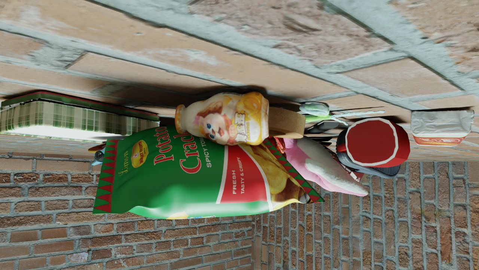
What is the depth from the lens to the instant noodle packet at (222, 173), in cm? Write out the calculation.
Edge pixels: (95, 198), (323, 199)
Real size across the line of sight ≈ 30.1 cm
Size in the image = √((323 − 95)² + (199 − 198)²) = 228 px
Focal length ≈ 340 px
Distance from the camera = focal length × real size ÷ size in the image = 340 × 30.1 ÷ 228 = 44.9 cm
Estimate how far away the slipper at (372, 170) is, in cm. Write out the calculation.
Edge pixels: (337, 136), (396, 175)
Real size across the line of sight ≈ 16.1 cm
Size in the image = √((396 − 337)² + (175 − 136)²) = 71 px
Distance from the camera = focal length × real size ÷ size in the image = 340 × 16.1 ÷ 71 = 77.1 cm
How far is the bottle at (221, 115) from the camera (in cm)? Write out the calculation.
Edge pixels: (174, 118), (268, 118)
Real size across the line of sight ≈ 11.0 cm
Size in the image = 268 − 174 = 94 px
Distance from the camera = focal length × real size ÷ size in the image = 340 × 11.0 ÷ 94 = 39.8 cm
